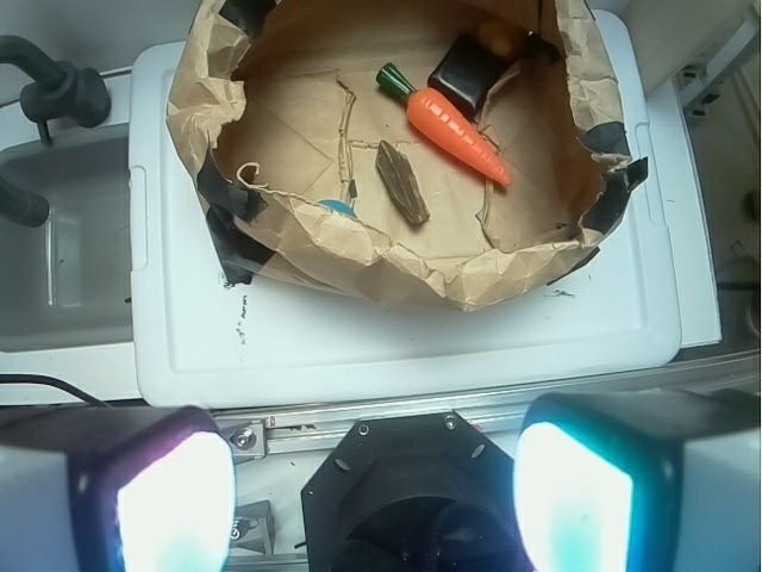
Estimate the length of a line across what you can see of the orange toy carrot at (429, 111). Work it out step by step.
Physical size ≈ 12.8 cm
Endpoints: (384, 66), (504, 186)
Size in pixels = √((504 − 384)² + (186 − 66)²) = 170 px
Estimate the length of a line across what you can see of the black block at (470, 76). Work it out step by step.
Physical size ≈ 4.2 cm
Endpoints: (443, 58), (489, 89)
Size in pixels = √((489 − 443)² + (89 − 58)²) = 55 px
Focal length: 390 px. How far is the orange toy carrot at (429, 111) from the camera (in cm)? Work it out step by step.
Distance = focal length × physical size ÷ size in pixels = 390 × 12.8 ÷ 170 = 29.4 cm
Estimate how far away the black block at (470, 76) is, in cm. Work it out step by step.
Distance = focal length × physical size ÷ size in pixels = 390 × 4.2 ÷ 55 = 29.8 cm
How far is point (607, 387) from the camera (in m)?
0.28
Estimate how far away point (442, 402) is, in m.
0.29
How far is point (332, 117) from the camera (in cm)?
30.7
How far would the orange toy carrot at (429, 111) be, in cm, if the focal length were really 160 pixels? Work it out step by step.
Distance = focal length × physical size ÷ size in pixels = 160 × 12.8 ÷ 170 = 12.0 cm
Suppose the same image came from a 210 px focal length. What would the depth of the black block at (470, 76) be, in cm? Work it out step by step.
Distance = focal length × physical size ÷ size in pixels = 210 × 4.2 ÷ 55 = 16.0 cm
